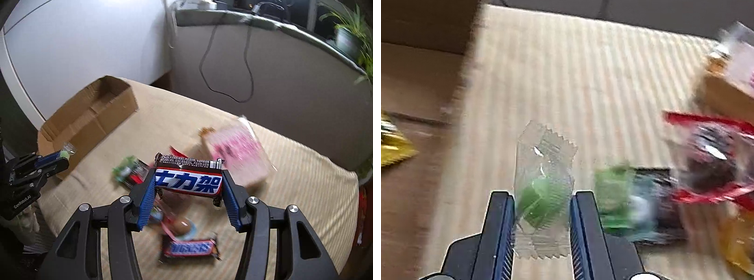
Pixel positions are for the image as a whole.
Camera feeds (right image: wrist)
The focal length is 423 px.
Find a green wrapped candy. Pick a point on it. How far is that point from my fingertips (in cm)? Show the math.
Where the fingertips would meet: at (541, 205), depth ≈ 13.1 cm
Green wrapped candy: at (541, 197), depth ≈ 12.0 cm
Forward = object depth - fingertip depth = 12.0 - 13.1 = -1.1 cm
Right of the fingertips ≈ 0.0 cm
Down from the fingertips ≈ -0.5 cm
Straight-line distance = sqrt(forward^2 + right^2 + down^2) = sqrt((-1.1)^2 + 0.0^2 + (-0.5)^2) = 1.2 cm
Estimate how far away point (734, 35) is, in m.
0.328
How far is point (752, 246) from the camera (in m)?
0.209
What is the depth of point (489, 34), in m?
0.341
